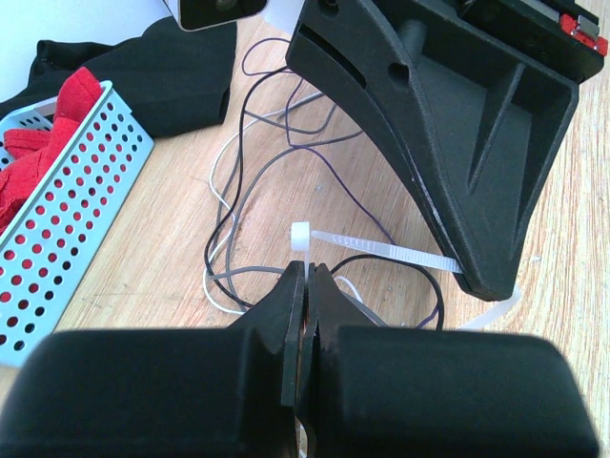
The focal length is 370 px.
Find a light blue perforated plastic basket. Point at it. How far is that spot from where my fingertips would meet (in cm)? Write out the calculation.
Where the fingertips would meet: at (289, 275), depth ≈ 15.0 cm
Light blue perforated plastic basket: at (51, 240), depth ≈ 33.1 cm
Ahead = object depth - fingertip depth = 33.1 - 15.0 = 18.1 cm
Right of the fingertips ≈ -22.1 cm
Down from the fingertips ≈ -0.8 cm
Distance = √(ahead² + right² + down²) = √(18.1² + (-22.1)² + (-0.8)²) = 28.6 cm
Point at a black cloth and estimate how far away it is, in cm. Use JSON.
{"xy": [172, 73], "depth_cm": 48.9}
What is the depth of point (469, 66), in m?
0.13
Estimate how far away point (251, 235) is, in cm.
30.5
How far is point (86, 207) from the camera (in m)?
0.36
